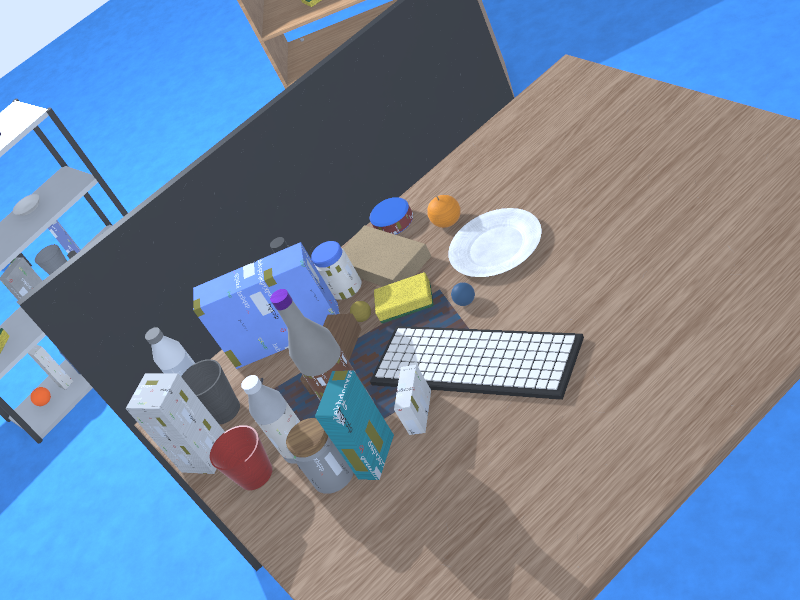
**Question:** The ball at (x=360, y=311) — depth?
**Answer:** 196 centimeters

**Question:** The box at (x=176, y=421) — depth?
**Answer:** 177 centimeters

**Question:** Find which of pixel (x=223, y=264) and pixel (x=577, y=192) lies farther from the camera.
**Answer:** pixel (x=223, y=264)

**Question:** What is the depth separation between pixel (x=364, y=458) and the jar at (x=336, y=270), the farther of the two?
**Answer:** 33 centimeters

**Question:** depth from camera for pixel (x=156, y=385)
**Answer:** 178 centimeters

